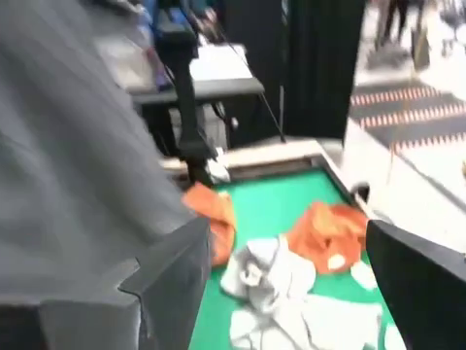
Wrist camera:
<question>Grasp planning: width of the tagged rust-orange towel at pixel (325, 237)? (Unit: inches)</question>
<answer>Around 5.7 in across.</answer>
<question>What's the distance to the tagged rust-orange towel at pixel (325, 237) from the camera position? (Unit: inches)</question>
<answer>I'd say 25.5 in.</answer>
